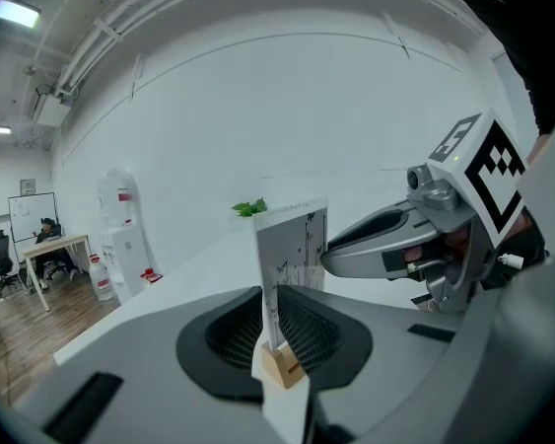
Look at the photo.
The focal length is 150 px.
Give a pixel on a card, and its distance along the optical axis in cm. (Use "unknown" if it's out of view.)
[297, 253], 13 centimetres
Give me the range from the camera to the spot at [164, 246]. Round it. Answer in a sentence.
The spot at [164, 246] appears at a camera distance of 97 centimetres.
